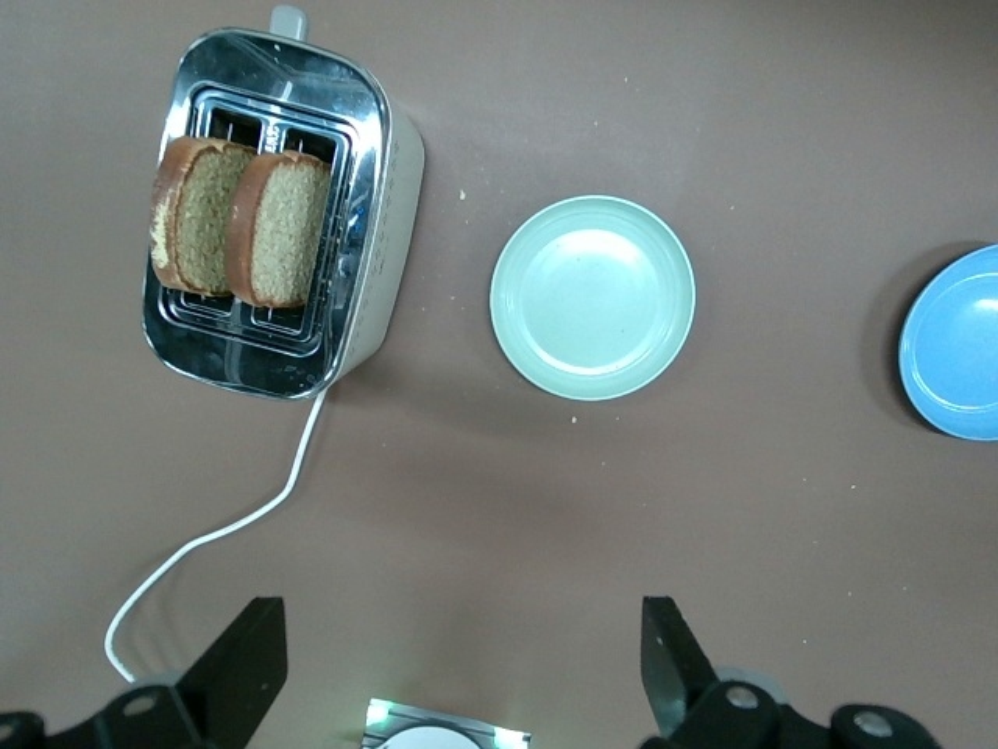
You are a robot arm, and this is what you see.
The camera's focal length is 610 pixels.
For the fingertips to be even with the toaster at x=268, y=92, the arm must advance 10.1 in.
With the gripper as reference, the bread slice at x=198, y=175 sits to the left.
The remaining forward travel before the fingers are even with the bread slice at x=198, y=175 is 9.3 in.
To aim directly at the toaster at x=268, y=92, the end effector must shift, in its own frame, up.
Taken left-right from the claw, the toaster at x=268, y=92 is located 5.8 in left.
